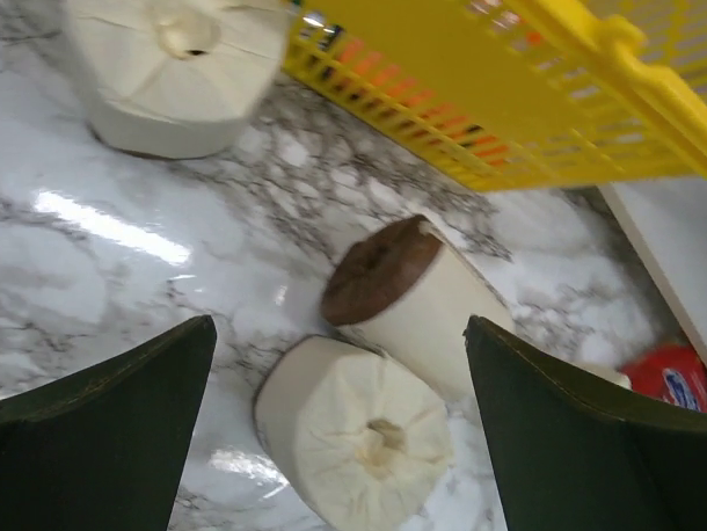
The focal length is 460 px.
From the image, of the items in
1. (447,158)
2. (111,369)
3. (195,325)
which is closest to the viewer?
(111,369)

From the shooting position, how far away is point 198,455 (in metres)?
0.343

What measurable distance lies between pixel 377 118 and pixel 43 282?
28.0 cm

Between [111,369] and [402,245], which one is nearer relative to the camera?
[111,369]

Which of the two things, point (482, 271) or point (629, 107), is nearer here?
point (629, 107)

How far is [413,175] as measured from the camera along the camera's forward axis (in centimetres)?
43.6

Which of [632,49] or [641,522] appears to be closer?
[641,522]

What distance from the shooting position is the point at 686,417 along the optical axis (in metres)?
0.067

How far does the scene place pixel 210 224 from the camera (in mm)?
354

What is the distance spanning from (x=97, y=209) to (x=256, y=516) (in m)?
0.264

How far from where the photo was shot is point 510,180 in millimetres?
396

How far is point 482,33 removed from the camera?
0.240 metres

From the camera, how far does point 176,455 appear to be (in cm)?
12.0

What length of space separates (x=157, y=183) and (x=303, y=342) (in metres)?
0.168

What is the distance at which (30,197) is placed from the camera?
1.002 ft

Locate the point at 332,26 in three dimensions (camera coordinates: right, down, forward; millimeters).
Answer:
(-14, -154, 293)

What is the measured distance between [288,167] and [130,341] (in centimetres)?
18.2

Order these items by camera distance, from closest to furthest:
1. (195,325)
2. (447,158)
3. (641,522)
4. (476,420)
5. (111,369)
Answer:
1. (641,522)
2. (111,369)
3. (195,325)
4. (447,158)
5. (476,420)

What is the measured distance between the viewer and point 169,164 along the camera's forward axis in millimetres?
344

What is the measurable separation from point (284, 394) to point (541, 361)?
8.70 inches

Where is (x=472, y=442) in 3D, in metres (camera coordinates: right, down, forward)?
(0.119, 0.178, 0.451)

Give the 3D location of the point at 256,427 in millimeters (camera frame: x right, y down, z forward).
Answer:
(-77, 129, 362)

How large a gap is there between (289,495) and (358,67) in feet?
1.111
